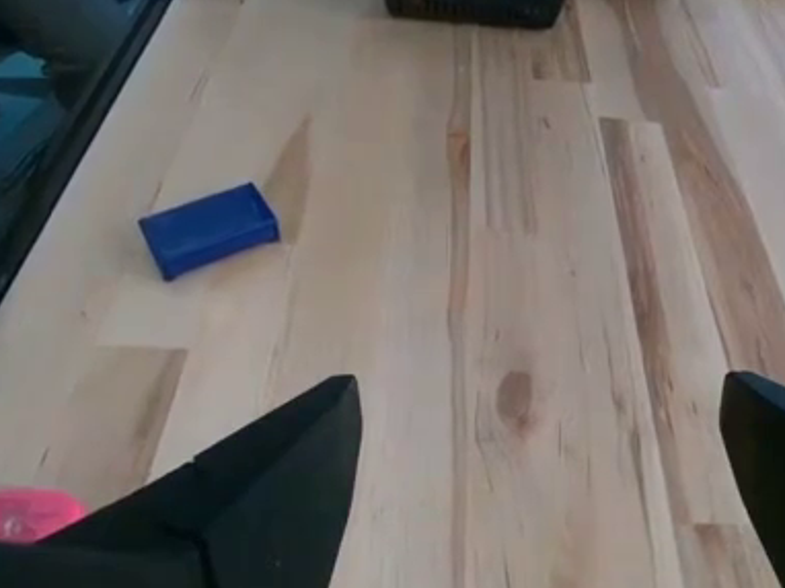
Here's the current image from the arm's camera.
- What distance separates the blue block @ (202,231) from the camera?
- approximately 34.1cm
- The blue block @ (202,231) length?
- approximately 6.1cm
